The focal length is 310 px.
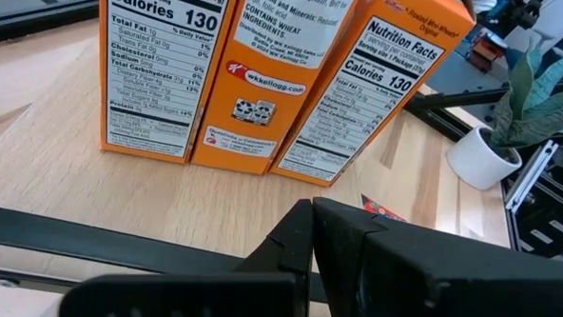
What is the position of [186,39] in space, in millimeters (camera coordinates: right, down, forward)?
(-35, -44, 114)

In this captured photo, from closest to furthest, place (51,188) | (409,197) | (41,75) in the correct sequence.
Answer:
(51,188), (41,75), (409,197)

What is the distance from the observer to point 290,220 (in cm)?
8.3

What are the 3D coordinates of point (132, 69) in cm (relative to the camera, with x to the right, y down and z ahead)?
(-5.9, -3.5, 12.2)

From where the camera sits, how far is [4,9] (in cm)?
36.9

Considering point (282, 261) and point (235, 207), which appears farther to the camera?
point (235, 207)

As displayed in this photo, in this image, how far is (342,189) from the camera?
8.15 inches

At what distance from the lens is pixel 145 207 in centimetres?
14.8

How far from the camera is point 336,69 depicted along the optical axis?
0.440 ft

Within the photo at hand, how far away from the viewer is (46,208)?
0.424ft

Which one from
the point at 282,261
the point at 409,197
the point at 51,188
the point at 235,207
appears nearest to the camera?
the point at 282,261

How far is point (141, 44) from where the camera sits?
0.375 feet

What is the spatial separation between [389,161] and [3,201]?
494mm

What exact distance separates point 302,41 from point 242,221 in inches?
3.85

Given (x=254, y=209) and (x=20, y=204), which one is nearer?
(x=20, y=204)

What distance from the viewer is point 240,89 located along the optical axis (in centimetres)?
13.1

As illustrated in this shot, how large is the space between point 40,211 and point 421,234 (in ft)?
0.475

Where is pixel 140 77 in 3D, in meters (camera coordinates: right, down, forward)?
(-0.057, -0.033, 0.125)

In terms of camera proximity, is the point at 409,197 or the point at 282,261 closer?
the point at 282,261

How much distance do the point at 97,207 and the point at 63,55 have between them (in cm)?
35.1

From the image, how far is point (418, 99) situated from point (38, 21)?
0.661 m

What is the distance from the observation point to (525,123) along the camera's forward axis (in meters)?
0.485

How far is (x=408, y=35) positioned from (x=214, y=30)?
0.076 metres
